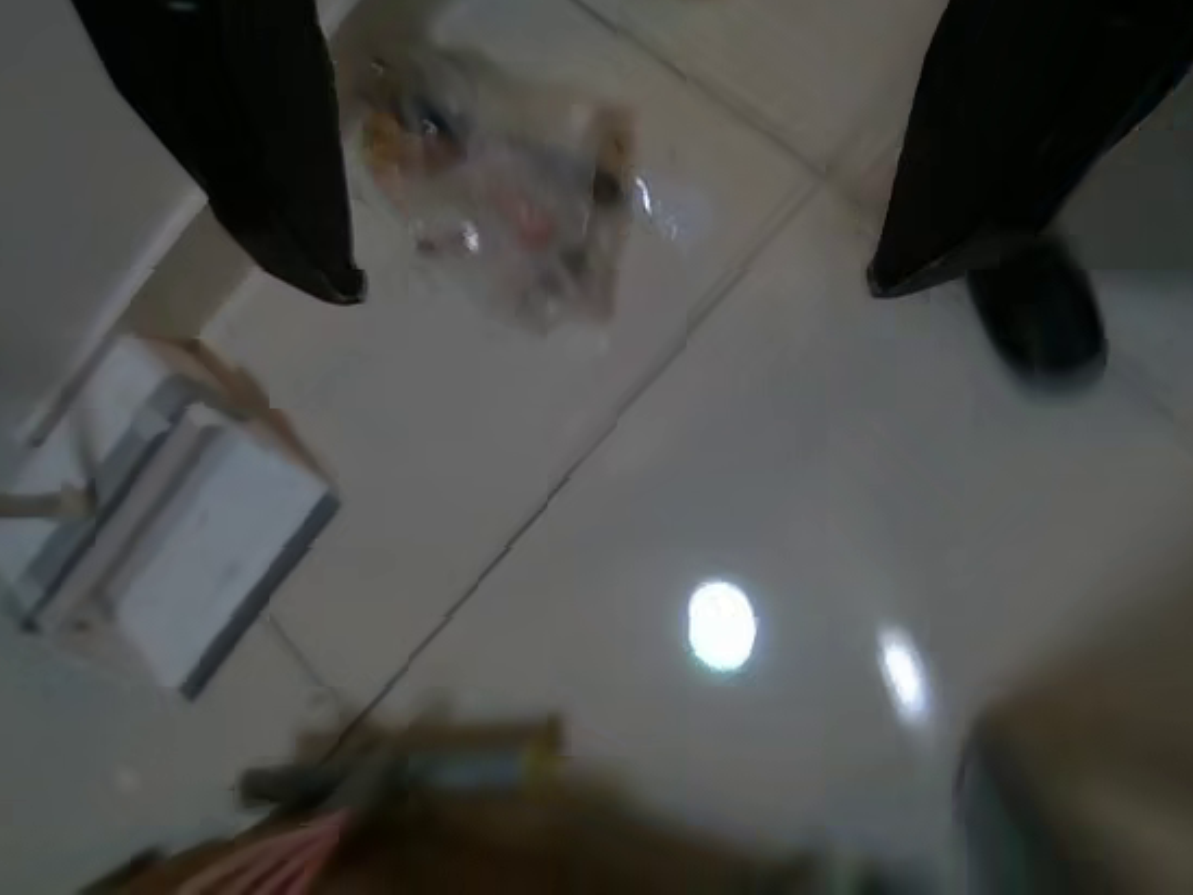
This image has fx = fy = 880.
Before I do anything, I need to know how wide the white box at 179,528 is. (in inches) 9.6 inches.
Let me know the depth of the white box at 179,528. (in inches) 31.3 inches.
